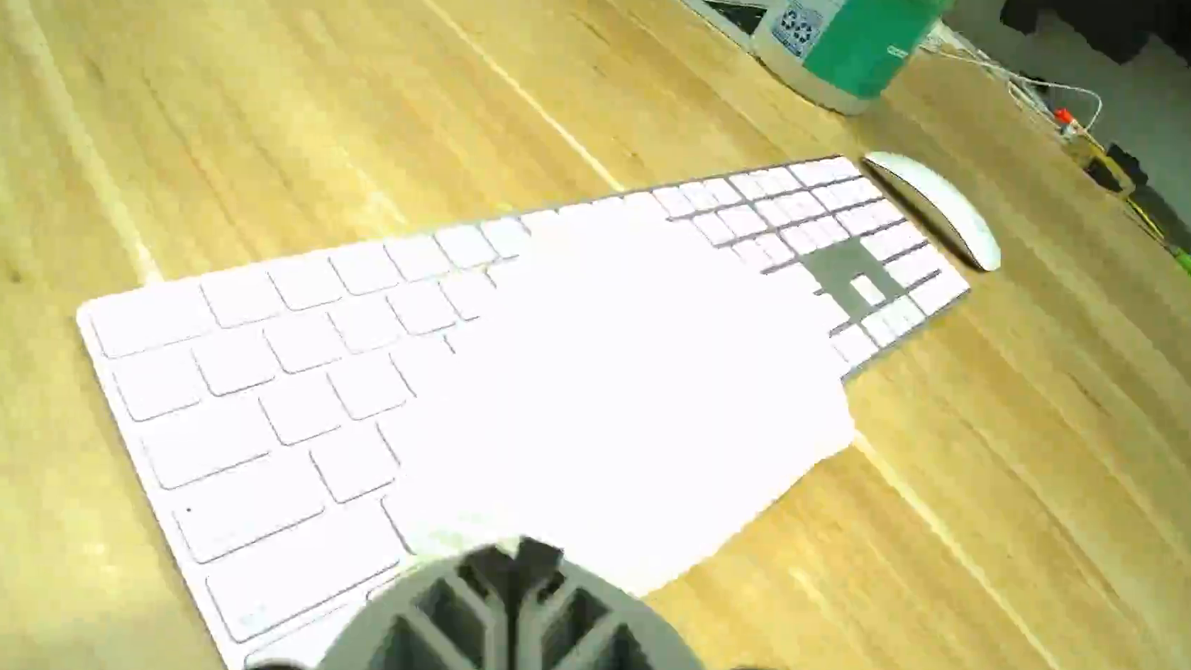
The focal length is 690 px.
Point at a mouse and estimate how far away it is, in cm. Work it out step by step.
Location: (913, 184)
Edges: (884, 151), (999, 261)
Span in the image = √((999 - 884)² + (261 - 151)²) = 159 px
Physical span ≈ 10.3 cm
Distance from the camera = focal length · physical span / span in the image = 690 · 10.3 / 159 = 44.7 cm
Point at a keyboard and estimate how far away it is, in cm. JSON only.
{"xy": [264, 390], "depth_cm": 16.8}
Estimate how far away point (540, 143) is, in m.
0.307
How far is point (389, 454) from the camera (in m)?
0.171
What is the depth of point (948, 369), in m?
0.316
